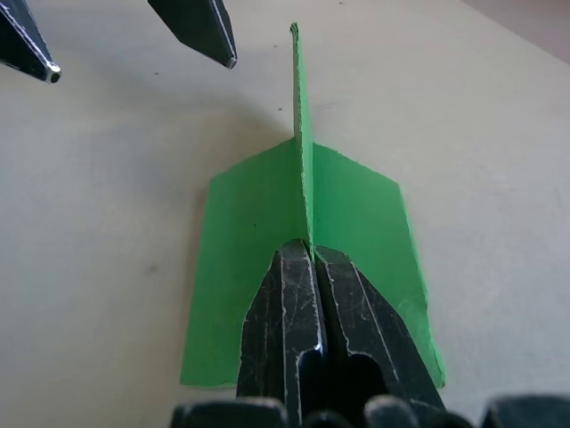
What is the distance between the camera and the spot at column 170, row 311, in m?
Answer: 0.110 m
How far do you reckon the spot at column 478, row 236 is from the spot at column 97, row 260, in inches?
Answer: 5.3 in
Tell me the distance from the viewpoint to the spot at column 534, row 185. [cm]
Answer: 13.9 cm
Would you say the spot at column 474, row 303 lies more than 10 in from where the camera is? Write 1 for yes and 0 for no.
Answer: 0
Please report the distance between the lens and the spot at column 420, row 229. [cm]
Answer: 12.6 cm
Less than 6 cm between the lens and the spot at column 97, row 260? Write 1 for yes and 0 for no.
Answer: 0
